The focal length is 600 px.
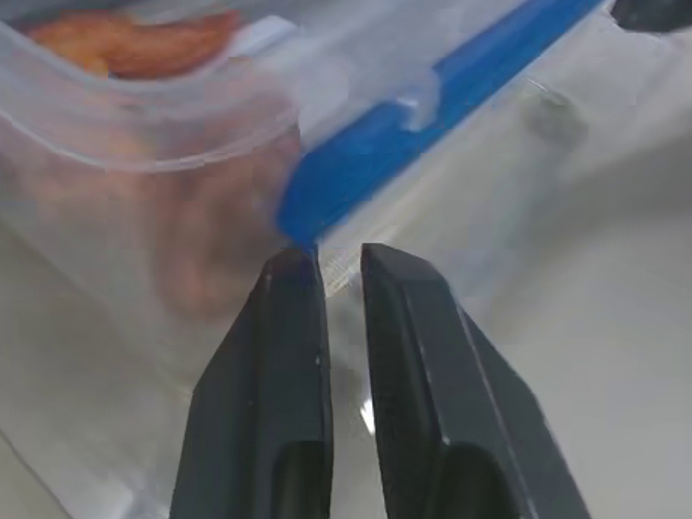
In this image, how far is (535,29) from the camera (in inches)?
5.35

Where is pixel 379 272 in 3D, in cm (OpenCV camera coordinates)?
(0.4, 0.2, 8.2)

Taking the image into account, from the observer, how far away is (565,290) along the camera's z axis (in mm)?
178

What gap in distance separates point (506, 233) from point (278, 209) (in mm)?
117

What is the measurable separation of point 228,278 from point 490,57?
0.230 ft

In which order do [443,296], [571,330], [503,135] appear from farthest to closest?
1. [503,135]
2. [571,330]
3. [443,296]

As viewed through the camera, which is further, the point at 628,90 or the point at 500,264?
the point at 628,90

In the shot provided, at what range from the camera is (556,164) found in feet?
0.712

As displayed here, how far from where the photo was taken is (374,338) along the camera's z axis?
0.266 ft

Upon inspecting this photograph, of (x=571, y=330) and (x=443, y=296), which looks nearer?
(x=443, y=296)

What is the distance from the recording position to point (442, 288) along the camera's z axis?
77 mm

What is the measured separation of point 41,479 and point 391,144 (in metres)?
0.104

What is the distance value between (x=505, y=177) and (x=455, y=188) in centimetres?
1.9

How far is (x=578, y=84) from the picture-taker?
25.2cm

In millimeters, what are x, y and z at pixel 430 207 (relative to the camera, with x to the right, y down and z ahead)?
(27, -17, 198)

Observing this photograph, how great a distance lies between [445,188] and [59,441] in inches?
5.49

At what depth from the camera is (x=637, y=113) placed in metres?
0.241

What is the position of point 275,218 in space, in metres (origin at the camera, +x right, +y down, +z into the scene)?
(-0.011, -0.007, 0.093)

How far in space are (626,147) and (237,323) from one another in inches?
7.81

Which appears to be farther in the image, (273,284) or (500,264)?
(500,264)

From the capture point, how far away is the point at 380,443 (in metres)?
0.075

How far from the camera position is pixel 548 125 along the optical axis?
0.233 metres

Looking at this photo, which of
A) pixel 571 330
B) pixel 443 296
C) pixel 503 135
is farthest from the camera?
pixel 503 135
